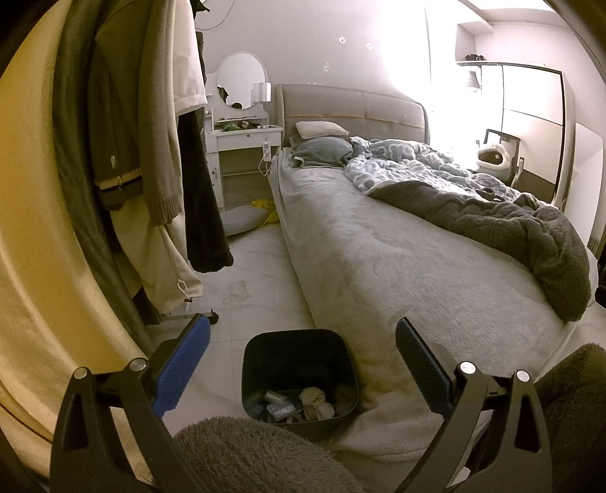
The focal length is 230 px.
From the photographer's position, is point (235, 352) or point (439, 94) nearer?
point (235, 352)

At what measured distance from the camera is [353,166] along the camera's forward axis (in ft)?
3.615

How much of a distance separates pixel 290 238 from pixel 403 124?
1.699 m

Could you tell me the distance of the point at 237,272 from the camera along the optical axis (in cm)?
114.3

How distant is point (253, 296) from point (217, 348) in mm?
304

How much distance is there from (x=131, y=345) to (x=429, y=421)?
0.654 meters

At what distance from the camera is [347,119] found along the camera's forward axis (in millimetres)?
1712

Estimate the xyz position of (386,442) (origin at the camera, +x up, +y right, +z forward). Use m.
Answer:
(-0.278, 0.124, 0.233)

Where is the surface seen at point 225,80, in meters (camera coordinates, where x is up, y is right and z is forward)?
(1.389, -0.623, 1.463)

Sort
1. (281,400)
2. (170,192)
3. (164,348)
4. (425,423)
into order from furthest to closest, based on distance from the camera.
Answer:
1. (281,400)
2. (170,192)
3. (425,423)
4. (164,348)

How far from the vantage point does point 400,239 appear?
21.44 inches

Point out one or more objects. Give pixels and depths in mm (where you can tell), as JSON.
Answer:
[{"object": "black trash bin", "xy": [300, 345], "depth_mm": 514}, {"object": "yellow curtain", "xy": [33, 227]}]

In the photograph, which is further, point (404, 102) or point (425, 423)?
point (404, 102)

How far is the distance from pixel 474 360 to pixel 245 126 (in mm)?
1877

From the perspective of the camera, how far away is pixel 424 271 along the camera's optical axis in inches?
16.67

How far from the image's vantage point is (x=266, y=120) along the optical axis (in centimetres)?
170.5

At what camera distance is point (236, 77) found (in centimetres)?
147.7

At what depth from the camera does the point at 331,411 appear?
51.1 centimetres
